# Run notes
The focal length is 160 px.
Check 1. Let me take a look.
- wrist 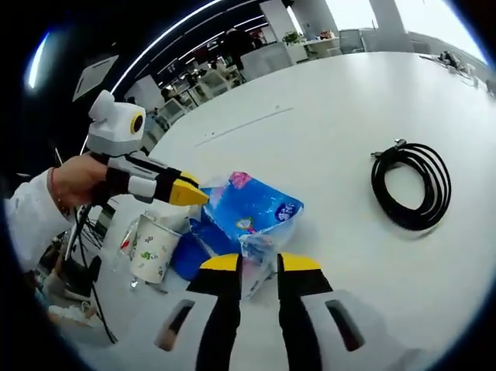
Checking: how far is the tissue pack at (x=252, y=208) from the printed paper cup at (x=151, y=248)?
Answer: roughly 136 mm
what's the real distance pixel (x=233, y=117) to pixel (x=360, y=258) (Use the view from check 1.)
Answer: I'd say 483 mm.
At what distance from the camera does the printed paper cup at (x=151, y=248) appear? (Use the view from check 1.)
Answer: It's about 159 mm away.
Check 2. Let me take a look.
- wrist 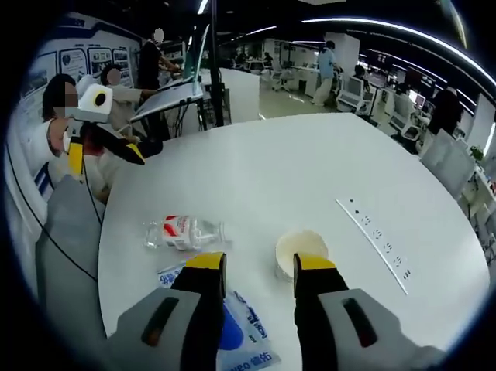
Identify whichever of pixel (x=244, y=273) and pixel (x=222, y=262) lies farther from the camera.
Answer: Pixel (x=244, y=273), by depth.
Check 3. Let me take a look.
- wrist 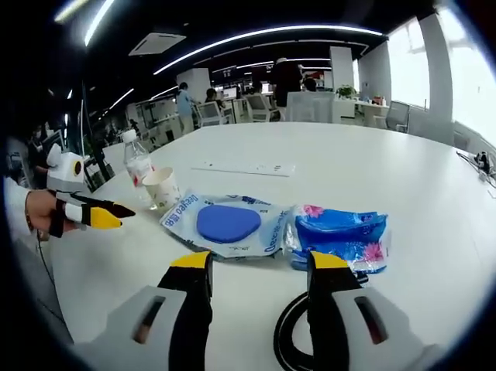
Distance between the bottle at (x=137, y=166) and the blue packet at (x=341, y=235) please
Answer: 353 mm
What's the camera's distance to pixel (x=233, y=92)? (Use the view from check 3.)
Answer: Depth: 3245 mm.
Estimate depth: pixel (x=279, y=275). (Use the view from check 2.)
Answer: Depth: 210 mm.
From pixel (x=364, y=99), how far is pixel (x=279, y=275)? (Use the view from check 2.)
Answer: It's about 3116 mm.
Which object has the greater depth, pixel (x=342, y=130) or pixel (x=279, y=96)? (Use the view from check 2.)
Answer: Pixel (x=279, y=96), by depth.
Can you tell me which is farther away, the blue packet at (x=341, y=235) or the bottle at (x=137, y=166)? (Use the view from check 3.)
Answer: The bottle lies farther out.
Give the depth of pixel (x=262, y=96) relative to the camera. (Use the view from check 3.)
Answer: Approximately 2436 mm.
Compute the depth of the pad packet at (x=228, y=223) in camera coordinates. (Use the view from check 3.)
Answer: Roughly 238 mm from the viewpoint.
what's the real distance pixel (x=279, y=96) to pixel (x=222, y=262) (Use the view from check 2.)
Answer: 4147 mm
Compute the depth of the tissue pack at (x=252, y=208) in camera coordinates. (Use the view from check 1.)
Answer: Roughly 164 mm.
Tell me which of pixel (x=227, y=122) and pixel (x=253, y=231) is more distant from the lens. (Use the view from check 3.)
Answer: That's pixel (x=227, y=122).
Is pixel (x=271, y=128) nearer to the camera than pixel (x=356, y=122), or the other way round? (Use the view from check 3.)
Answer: Pixel (x=271, y=128) is nearer.
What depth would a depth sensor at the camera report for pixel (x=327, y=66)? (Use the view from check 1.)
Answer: 531 mm from the camera.
